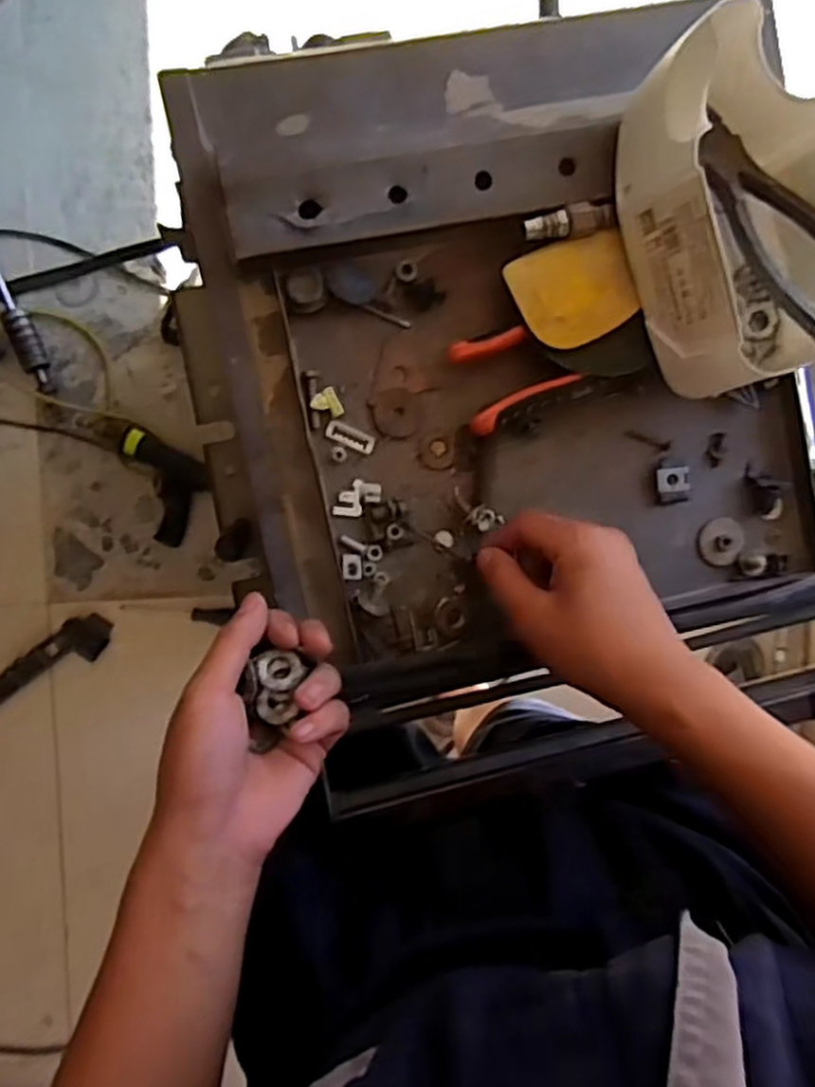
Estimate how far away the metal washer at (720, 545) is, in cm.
48.8
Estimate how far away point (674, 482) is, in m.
0.480
